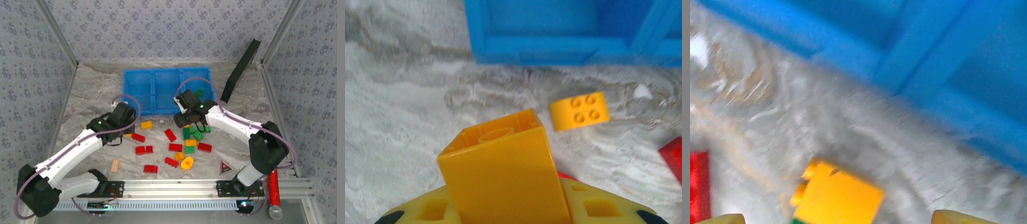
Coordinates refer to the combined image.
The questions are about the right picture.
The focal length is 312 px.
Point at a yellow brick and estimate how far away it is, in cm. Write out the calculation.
Location: (839, 203)
Opposite edges: (800, 184), (873, 219)
Size in pixels = √((873 - 800)² + (219 - 184)²) = 81 px
True size ≈ 4.4 cm
Depth = focal length · true size / size in pixels = 312 · 4.4 / 81 = 16.9 cm
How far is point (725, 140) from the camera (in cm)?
19.2
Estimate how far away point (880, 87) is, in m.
0.140
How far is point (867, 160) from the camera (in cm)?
19.4
